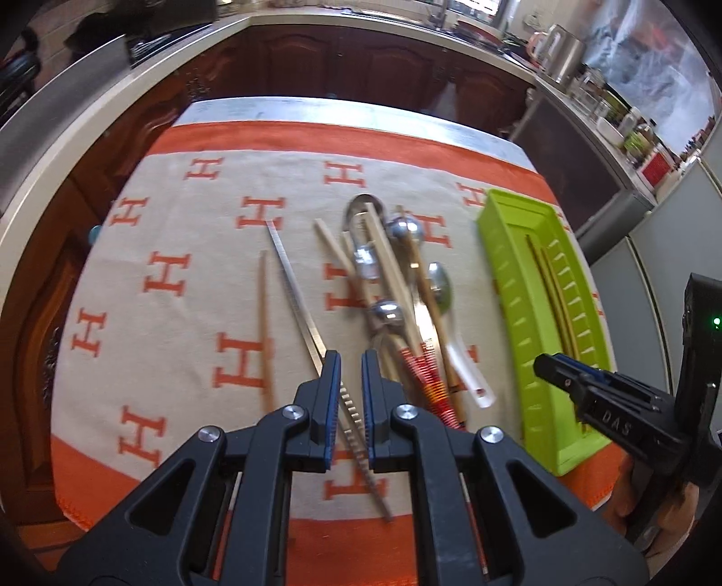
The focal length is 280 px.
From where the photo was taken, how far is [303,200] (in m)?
0.279

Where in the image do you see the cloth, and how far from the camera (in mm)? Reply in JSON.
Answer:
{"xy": [189, 235], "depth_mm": 239}

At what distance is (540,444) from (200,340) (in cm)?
29.8

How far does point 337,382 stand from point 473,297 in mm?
202

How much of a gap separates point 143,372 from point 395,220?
0.275m

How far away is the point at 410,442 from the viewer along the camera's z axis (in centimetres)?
7.0

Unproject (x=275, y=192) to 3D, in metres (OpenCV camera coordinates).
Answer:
(-0.084, -0.098, 0.279)

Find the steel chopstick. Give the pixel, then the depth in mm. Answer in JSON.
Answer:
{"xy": [296, 293], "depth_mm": 229}

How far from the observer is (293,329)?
21.5 centimetres

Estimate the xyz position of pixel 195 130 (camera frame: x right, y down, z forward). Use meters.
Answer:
(-0.236, -0.228, 0.320)

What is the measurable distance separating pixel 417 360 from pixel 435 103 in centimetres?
101.9

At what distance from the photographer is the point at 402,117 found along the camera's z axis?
1.349 ft

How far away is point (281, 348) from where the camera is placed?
0.676ft

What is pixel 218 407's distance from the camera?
17.5cm

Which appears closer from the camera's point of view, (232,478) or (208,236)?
(232,478)

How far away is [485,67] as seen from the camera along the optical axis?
0.704 metres

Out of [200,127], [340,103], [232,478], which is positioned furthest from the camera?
[340,103]

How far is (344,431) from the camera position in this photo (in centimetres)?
18.3

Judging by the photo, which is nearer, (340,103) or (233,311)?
(233,311)
